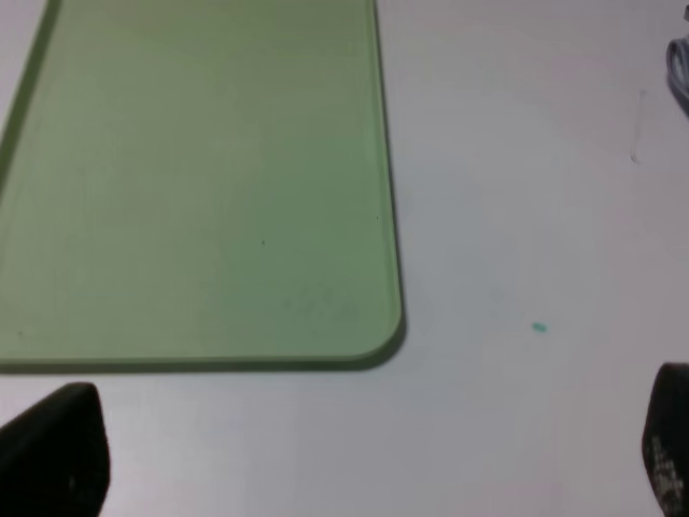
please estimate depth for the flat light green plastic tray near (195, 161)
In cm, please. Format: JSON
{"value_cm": 46}
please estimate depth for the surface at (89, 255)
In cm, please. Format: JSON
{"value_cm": 41}
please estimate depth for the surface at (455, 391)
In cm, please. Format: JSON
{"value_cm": 38}
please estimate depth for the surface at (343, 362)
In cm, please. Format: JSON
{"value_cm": 38}
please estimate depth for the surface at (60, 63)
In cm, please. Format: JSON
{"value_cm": 50}
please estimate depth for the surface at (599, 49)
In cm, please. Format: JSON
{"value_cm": 55}
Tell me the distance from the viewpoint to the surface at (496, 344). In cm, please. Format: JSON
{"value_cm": 39}
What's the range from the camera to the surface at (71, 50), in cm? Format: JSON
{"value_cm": 51}
